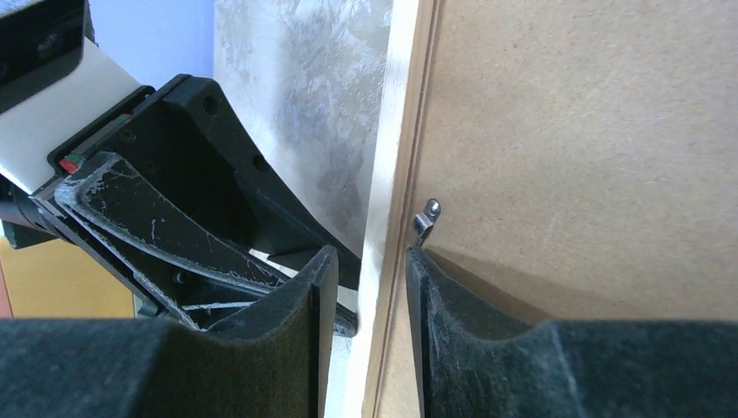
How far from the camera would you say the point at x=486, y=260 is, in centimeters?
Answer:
around 13 cm
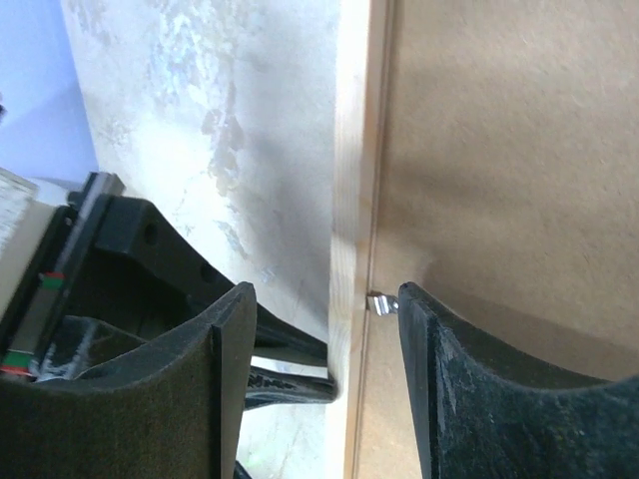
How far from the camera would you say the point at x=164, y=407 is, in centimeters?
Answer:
around 7 cm
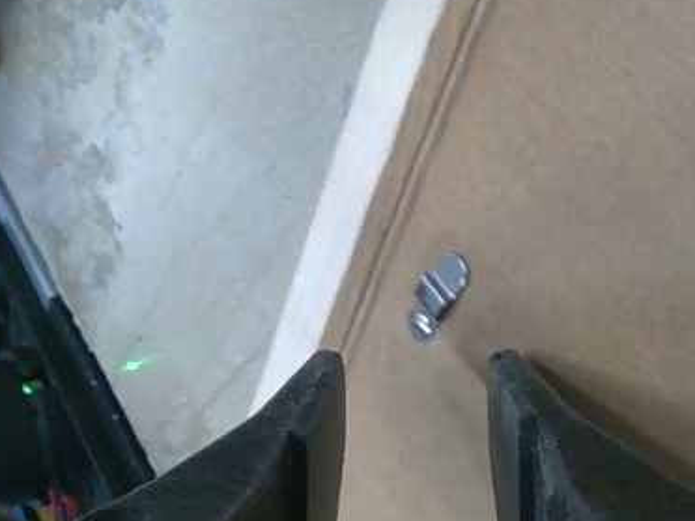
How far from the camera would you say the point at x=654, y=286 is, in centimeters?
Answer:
around 13 cm
